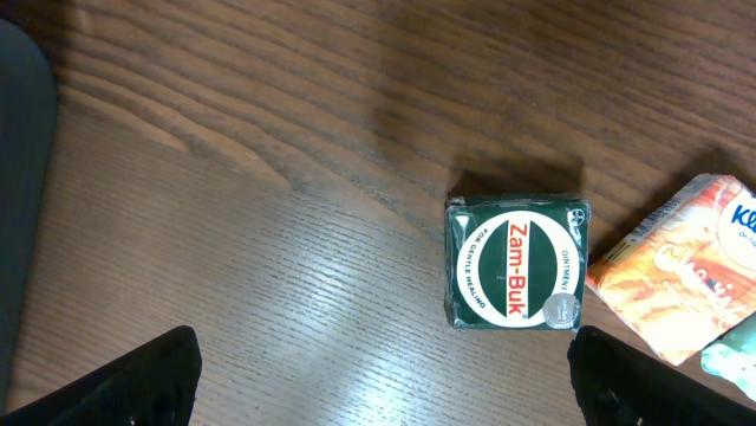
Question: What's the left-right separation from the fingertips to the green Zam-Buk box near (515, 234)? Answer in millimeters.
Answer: right by 61

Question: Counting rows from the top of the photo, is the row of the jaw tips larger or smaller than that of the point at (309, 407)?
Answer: Smaller

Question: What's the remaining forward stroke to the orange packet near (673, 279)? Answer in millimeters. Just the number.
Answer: 66

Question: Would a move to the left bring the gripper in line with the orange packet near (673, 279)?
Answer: Nope

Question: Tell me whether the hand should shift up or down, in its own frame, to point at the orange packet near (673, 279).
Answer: down

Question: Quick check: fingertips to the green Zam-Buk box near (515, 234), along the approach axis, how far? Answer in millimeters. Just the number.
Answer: 80

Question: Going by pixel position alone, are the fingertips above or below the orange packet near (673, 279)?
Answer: Below

